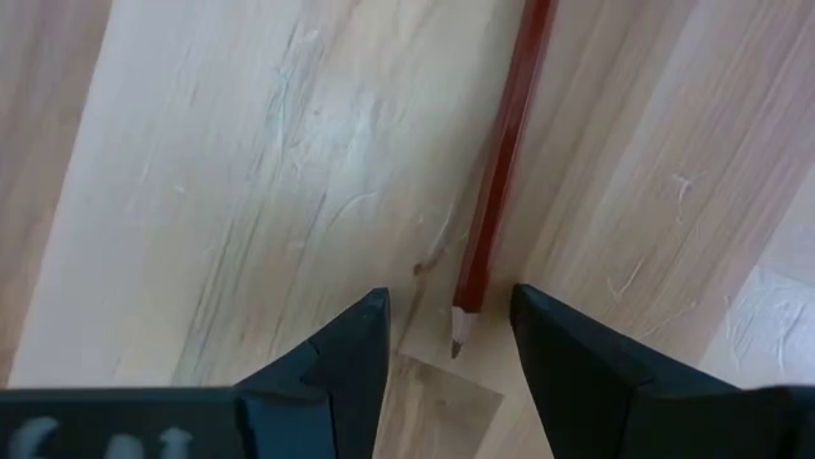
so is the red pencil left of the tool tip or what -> no
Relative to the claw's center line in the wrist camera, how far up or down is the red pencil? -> up 4 cm
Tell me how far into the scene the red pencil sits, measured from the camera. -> 9 cm
